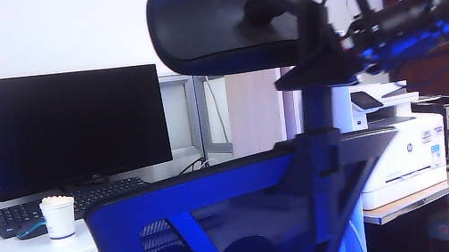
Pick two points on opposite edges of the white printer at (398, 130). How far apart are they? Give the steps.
Physical size ≈ 31.5 cm
Edge pixels: (393, 83), (406, 195)
Size in the image = sqrt((406 - 393)^2 + (195 - 83)^2) = 113 px
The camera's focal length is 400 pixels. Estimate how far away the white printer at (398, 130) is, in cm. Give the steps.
Distance from the camera = focal length * physical size / size in the image = 400 * 31.5 / 113 = 111.5 cm
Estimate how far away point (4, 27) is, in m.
1.16
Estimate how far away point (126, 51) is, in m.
1.36
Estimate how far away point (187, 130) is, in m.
1.51
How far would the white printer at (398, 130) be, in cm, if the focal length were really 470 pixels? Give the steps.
Distance from the camera = focal length * physical size / size in the image = 470 * 31.5 / 113 = 131.0 cm
